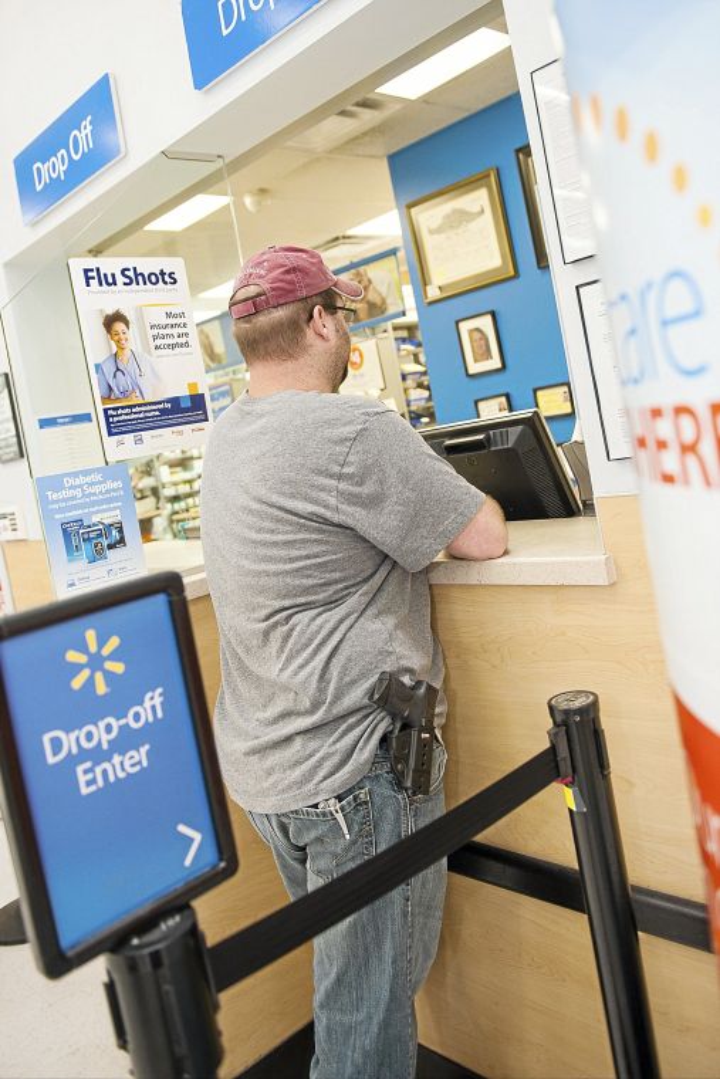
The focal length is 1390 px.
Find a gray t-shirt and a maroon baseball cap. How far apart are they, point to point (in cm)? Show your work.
Gray t-shirt: at (318, 584), depth ≈ 242.1 cm
Maroon baseball cap: at (287, 280), depth ≈ 253.5 cm
Gap in the image plane ≈ 55.3 cm
Depth gap = 253.5 − 242.1 = 11.4 cm
Straight-line distance = √(gap in the image plane² + depth gap²) = √(55.3² + 11.4²) = 56.5 cm
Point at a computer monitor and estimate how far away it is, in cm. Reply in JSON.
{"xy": [510, 463], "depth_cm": 296.6}
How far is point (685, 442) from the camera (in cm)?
157.5
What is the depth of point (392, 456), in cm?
236.8
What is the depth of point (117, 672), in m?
1.613
